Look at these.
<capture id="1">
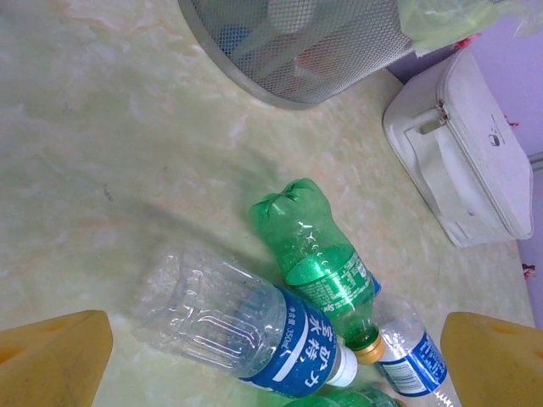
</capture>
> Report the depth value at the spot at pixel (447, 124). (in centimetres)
40.6
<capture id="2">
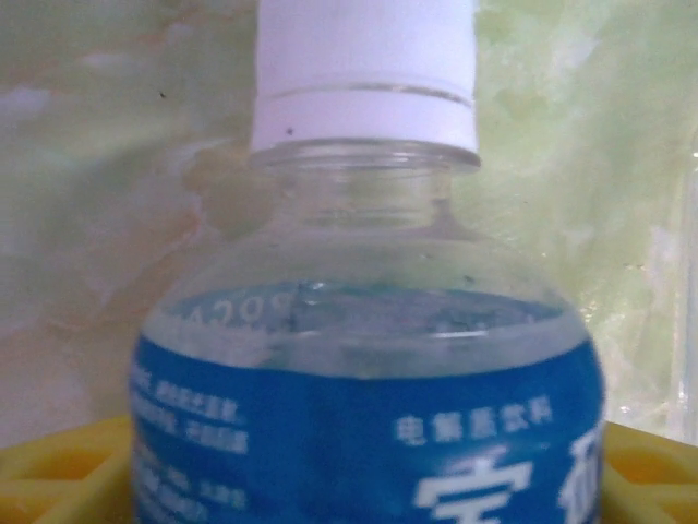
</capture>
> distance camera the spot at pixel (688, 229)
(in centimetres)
11.2
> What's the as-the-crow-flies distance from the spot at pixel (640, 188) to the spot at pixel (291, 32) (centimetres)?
9.3
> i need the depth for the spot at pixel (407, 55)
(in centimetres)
7.2
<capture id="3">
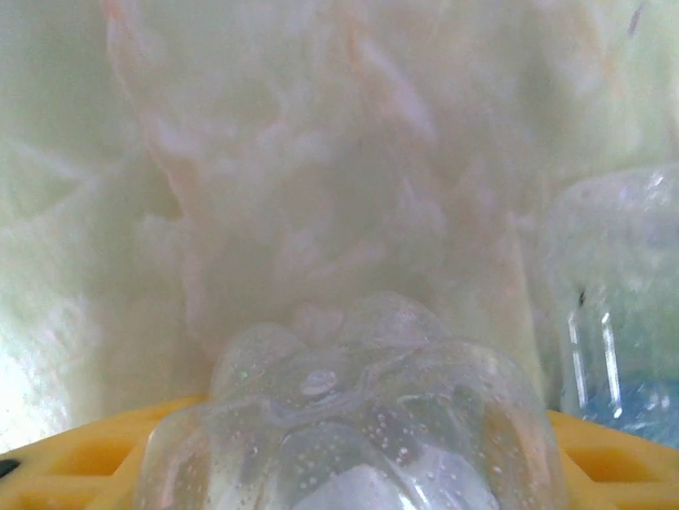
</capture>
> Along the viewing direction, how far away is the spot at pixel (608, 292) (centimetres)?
14.2
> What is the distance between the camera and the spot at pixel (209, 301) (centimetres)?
9.8
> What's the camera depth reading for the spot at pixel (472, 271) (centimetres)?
12.2
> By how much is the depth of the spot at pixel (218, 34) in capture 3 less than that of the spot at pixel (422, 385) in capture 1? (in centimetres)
19.7
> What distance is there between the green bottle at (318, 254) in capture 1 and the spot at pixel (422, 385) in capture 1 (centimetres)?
16.3
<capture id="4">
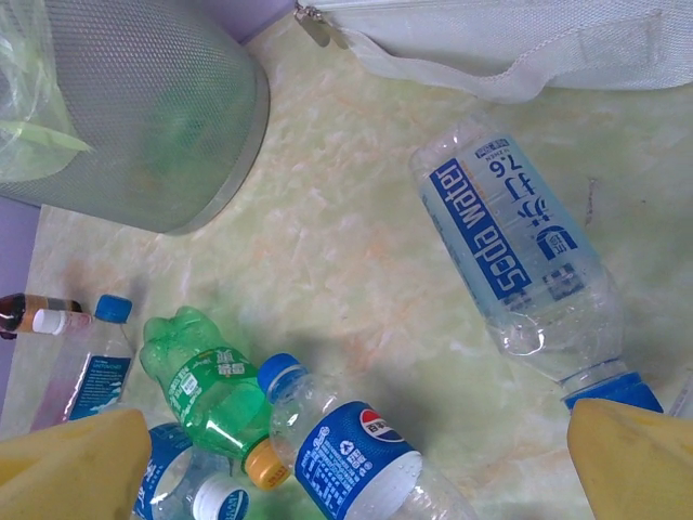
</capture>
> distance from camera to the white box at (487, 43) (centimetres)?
22.4
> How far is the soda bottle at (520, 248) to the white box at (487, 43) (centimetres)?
11.8
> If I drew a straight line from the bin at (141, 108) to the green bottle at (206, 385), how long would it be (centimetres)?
19.9
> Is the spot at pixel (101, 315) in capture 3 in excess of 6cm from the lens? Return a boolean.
True
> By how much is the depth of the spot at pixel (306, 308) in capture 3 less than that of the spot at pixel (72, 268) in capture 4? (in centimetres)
45.9
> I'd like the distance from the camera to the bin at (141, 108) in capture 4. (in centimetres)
29.9
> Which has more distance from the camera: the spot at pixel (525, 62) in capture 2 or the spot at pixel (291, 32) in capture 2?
spot at pixel (525, 62) in capture 2
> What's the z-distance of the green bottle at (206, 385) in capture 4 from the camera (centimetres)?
27.4
